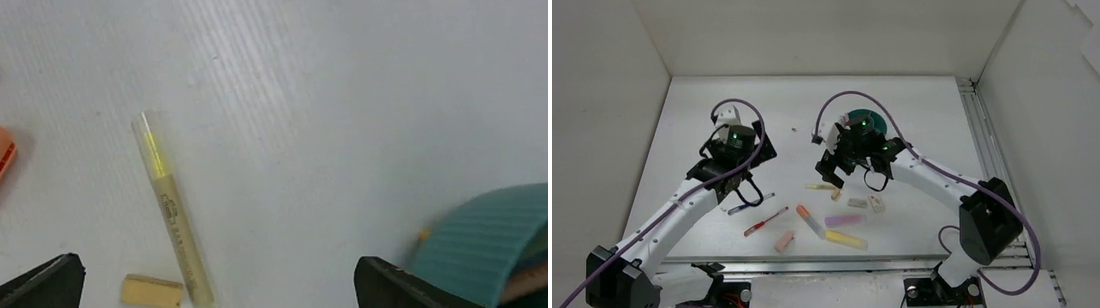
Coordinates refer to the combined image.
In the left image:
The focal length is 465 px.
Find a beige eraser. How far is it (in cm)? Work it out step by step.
Position in the image: (152, 293)
Opposite edges: (121, 288), (181, 297)
Size in the image = sqrt((181 - 121)**2 + (297 - 288)**2) = 61 px
True size ~ 3.2 cm
Distance = focal length * true size / size in the image = 465 * 3.2 / 61 = 24.4 cm
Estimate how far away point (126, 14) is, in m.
0.26
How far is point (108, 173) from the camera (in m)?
0.26
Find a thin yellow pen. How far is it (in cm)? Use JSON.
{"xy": [173, 214], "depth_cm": 26.4}
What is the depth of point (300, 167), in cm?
27.2
